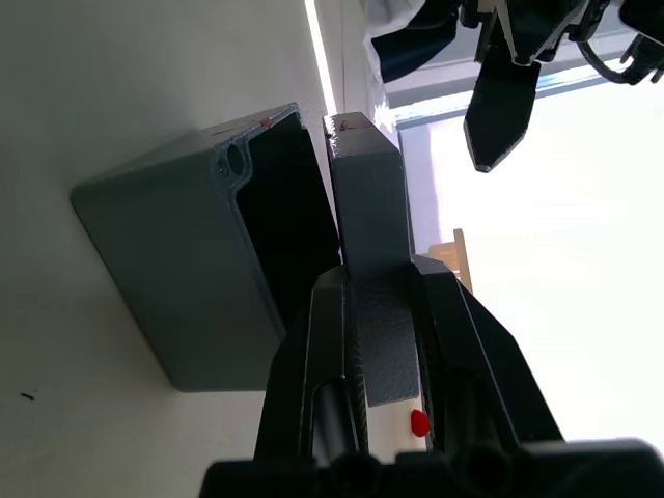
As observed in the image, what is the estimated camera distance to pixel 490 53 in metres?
0.20

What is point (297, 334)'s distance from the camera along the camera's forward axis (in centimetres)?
7.6

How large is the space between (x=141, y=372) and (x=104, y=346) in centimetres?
1.6

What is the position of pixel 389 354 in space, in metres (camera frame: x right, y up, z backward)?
(0.014, -0.027, -0.103)

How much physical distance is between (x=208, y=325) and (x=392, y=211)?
0.197 feet

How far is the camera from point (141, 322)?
114mm

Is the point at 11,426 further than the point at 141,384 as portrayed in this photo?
No

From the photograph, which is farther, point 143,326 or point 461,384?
point 143,326

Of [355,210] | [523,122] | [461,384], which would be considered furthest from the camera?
[523,122]

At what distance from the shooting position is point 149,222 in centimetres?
9.9

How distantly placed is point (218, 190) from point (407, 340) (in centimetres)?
5.9

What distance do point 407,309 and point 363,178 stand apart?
3.4 cm

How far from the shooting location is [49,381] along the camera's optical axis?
0.300 feet

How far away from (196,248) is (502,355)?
0.07m

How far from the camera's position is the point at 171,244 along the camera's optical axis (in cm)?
10.1

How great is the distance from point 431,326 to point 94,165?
0.10m

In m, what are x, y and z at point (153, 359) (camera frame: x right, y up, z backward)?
(-0.055, -0.034, -0.121)

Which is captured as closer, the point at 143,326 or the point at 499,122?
the point at 143,326

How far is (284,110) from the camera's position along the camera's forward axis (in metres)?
0.13

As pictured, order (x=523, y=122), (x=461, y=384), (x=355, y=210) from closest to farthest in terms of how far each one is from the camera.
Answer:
(x=461, y=384) → (x=355, y=210) → (x=523, y=122)

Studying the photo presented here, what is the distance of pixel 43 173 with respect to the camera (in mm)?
96

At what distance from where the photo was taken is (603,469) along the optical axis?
0.05 meters

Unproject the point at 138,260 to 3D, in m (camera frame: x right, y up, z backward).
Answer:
(-0.051, -0.003, -0.105)
